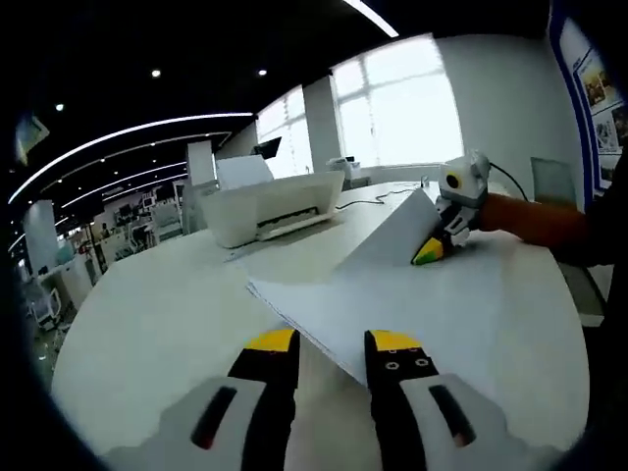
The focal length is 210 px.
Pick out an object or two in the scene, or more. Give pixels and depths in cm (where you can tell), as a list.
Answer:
- round white bench [146, 324]
- white printer [271, 201]: 53.3 cm

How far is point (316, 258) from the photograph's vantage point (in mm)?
361

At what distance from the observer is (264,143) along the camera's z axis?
2706mm

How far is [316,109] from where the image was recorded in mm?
2934

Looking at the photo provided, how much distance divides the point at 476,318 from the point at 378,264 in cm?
15.3

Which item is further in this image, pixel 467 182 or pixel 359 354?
pixel 467 182

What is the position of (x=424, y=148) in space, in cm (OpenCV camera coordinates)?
(114.2, -103.4, 212.0)

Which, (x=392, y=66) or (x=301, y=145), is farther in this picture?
(x=301, y=145)

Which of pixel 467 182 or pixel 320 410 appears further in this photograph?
pixel 467 182

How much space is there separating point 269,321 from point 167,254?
22.41 inches

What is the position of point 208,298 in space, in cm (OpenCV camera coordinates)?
(-17.6, 9.3, 25.7)

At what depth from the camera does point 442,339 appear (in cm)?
14.0

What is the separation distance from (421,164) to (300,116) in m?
2.326

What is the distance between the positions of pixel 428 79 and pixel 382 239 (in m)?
2.611

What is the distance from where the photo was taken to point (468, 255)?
0.271 metres

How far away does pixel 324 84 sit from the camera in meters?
2.668

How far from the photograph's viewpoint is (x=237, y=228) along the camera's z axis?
1.544ft

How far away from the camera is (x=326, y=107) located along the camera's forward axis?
280.6 cm
